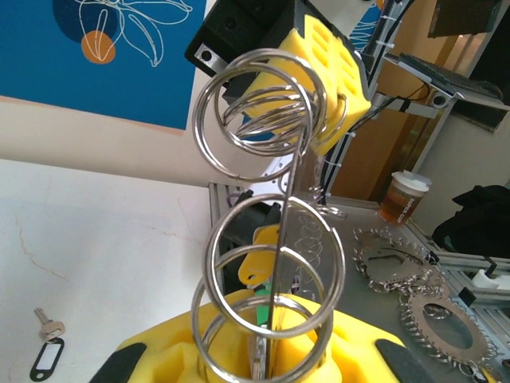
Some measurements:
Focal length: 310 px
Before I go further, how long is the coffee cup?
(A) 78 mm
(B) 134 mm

B

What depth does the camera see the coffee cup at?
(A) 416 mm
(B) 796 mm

B

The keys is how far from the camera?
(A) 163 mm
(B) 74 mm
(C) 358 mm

C

